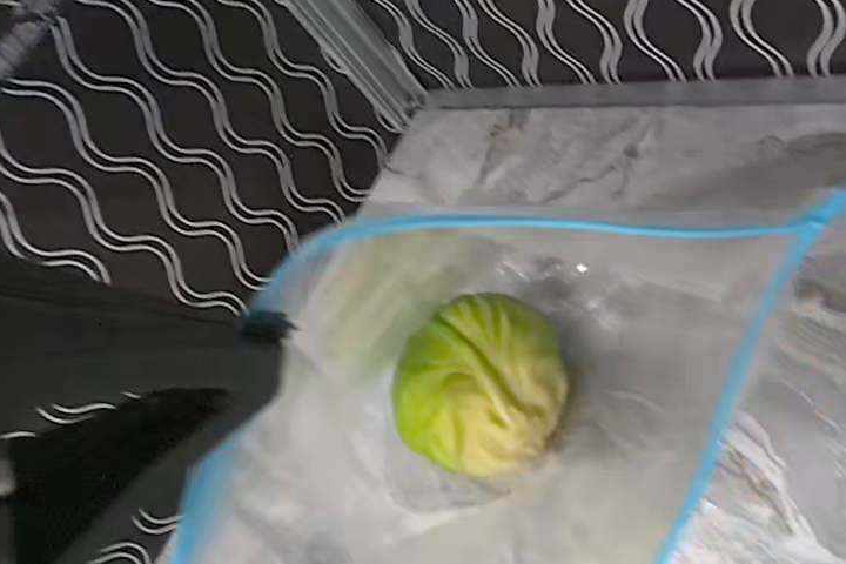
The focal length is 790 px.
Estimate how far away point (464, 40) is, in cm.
68.7
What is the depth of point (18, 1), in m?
0.542
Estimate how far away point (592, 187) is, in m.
0.548
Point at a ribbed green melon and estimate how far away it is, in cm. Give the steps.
Location: (482, 397)
Edges: (404, 350), (562, 421)
Apparent size = sqrt((562 - 404)^2 + (421 - 350)^2) = 173 px
Physical size: about 9.3 cm
Depth = focal length * physical size / apparent size = 790 * 9.3 / 173 = 42.5 cm
